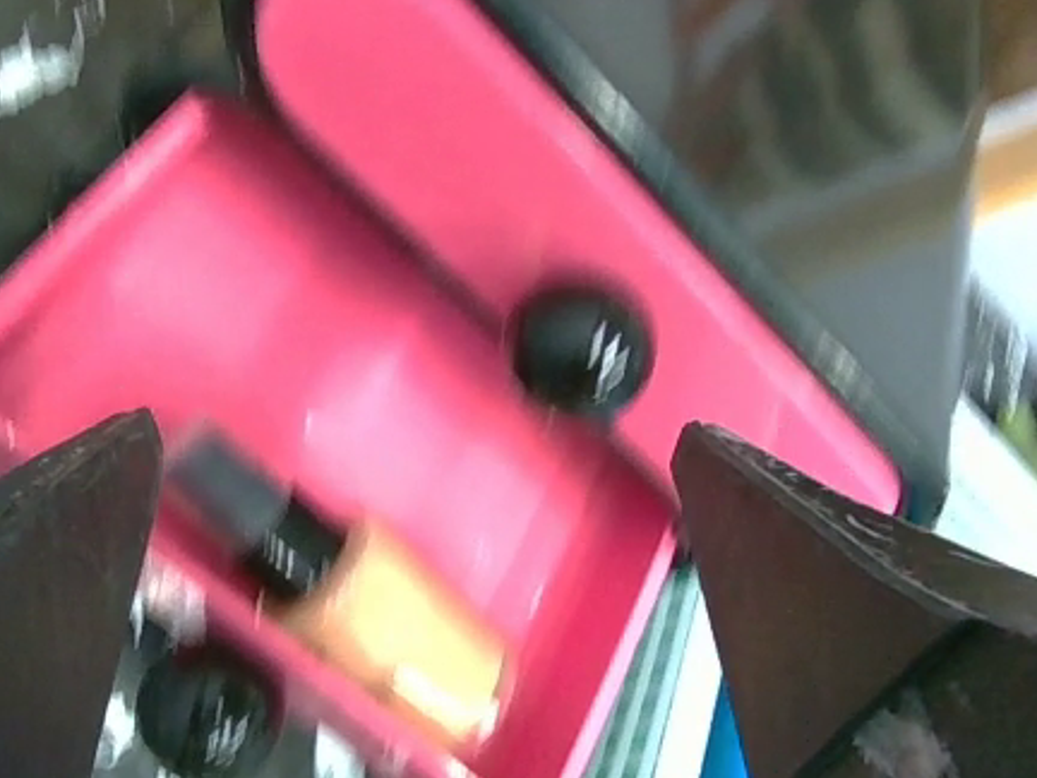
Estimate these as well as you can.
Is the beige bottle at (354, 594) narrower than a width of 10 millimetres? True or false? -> false
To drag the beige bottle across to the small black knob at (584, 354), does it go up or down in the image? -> up
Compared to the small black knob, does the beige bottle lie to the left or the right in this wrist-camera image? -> left
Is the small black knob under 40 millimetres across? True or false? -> true
